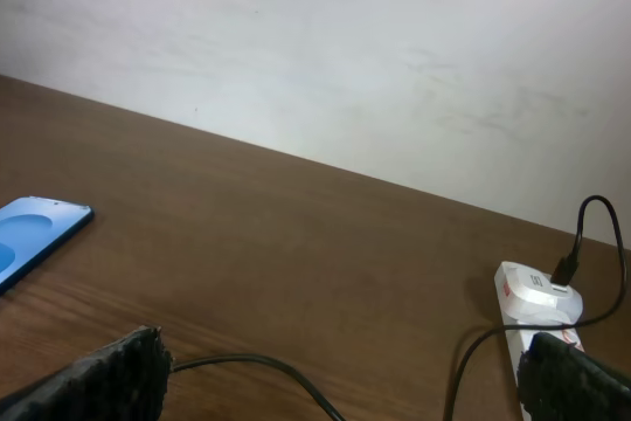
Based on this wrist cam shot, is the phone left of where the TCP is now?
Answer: Yes
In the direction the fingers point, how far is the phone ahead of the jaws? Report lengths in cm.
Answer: 22.4 cm or so.
